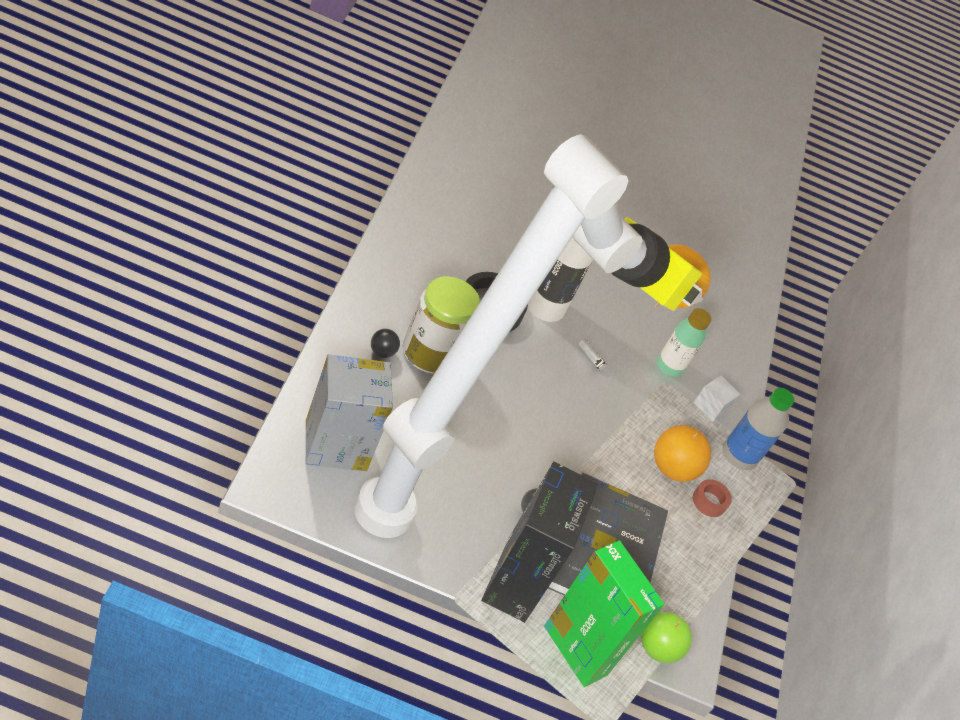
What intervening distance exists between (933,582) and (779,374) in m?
1.019

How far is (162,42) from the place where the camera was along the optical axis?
9.950 feet

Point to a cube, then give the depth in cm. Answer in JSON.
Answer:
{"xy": [716, 398], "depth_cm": 187.3}

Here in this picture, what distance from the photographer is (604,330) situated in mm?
1950

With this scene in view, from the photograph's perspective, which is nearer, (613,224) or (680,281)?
(613,224)

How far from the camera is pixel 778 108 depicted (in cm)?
247.0

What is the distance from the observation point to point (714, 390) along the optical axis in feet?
6.168

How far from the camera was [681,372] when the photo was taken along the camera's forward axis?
1930 millimetres

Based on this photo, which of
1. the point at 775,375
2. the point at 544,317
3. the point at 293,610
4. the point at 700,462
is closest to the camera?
the point at 700,462

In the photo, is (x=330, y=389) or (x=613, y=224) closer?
(x=613, y=224)

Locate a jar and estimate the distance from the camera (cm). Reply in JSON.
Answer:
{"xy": [438, 321], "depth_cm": 171.8}

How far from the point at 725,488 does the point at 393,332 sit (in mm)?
497

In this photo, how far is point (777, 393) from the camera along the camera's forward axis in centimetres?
177.4

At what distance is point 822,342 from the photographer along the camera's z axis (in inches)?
120.21

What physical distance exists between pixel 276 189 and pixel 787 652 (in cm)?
141.0

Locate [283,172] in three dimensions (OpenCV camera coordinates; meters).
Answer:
(-0.428, -0.408, 2.878)

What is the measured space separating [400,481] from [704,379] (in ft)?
1.966

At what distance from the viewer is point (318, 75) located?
3125mm

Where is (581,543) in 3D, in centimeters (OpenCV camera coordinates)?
(12.8, 23.1, 166.5)
